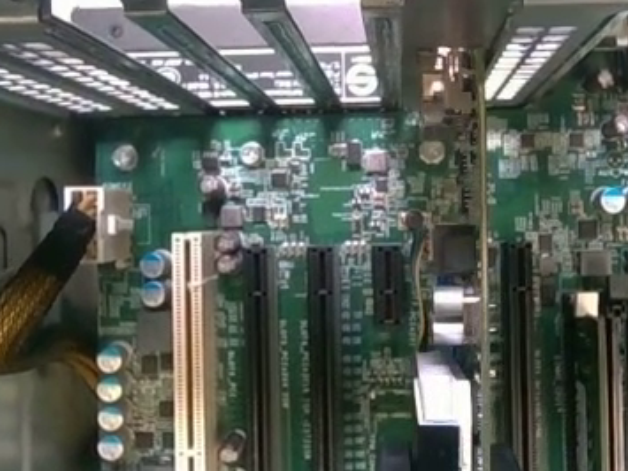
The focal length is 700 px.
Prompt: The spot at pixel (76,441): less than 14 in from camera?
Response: Yes.

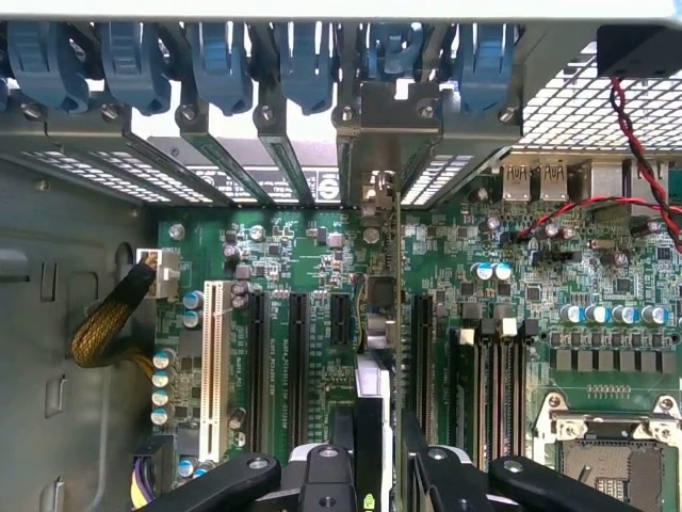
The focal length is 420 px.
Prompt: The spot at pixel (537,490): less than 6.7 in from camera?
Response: Yes.

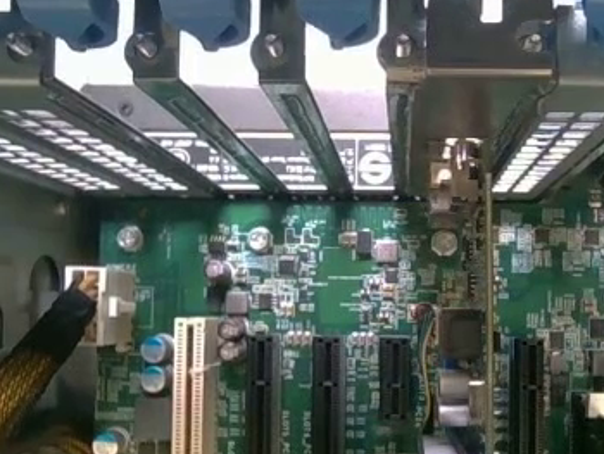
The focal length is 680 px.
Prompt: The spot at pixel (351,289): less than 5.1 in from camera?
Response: No.

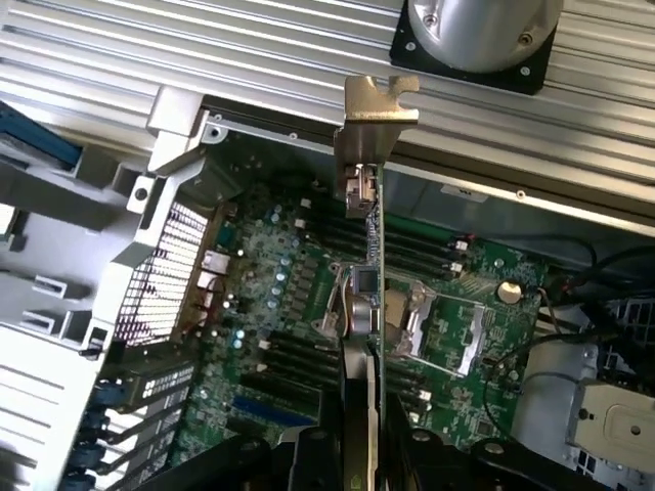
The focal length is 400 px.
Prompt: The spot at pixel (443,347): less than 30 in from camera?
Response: Yes.

